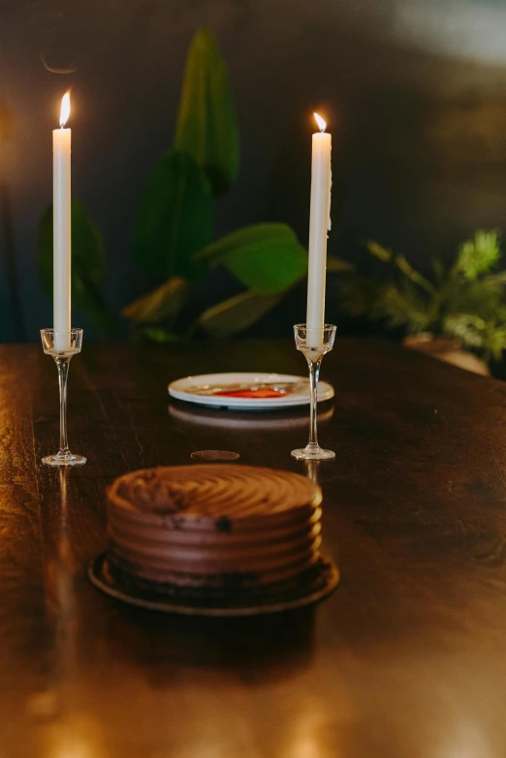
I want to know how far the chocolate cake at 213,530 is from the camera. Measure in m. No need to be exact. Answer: About 1.36 metres from the camera.
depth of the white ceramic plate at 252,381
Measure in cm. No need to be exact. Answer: It's roughly 239 centimetres from the lens.
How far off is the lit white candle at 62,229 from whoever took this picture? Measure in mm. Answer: Roughly 1838 millimetres from the viewpoint.
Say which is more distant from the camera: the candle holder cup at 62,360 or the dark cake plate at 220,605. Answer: The candle holder cup is further away.
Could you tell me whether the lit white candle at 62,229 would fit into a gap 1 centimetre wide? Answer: no
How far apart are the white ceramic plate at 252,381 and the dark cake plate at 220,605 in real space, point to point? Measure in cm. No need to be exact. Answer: About 103 centimetres.
